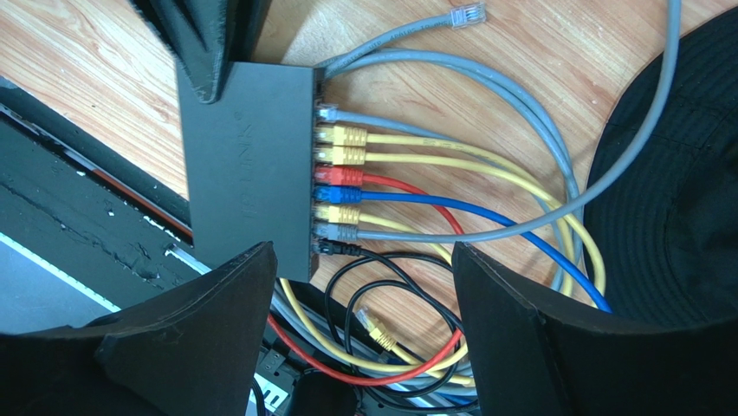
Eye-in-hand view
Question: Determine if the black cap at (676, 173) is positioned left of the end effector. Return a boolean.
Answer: False

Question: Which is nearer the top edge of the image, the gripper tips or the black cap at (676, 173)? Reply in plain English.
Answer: The black cap at (676, 173) is closer to the top edge than the gripper tips.

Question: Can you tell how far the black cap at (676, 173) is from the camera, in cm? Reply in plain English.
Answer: The estimated depth of the black cap at (676, 173) from the camera is 23.7 cm.

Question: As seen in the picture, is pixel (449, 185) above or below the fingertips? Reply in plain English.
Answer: In the picture, pixel (449, 185) is above the fingertips.

